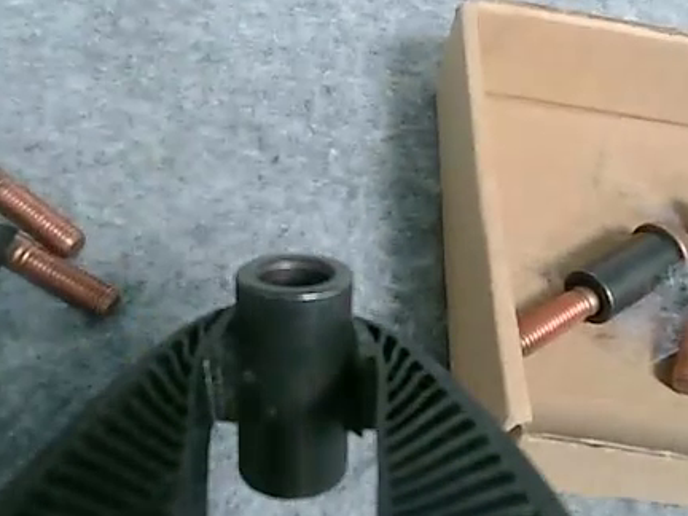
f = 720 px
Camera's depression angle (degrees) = 55
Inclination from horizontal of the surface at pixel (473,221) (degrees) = 89
